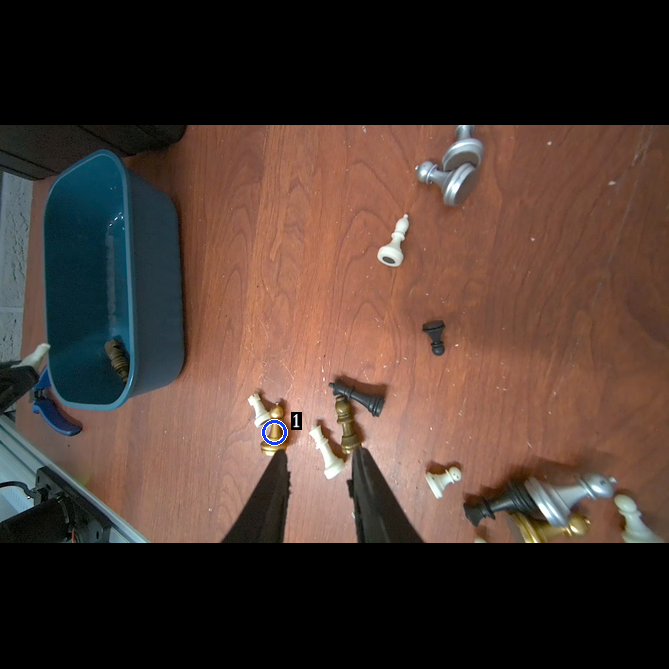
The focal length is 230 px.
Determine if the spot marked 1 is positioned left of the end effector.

yes

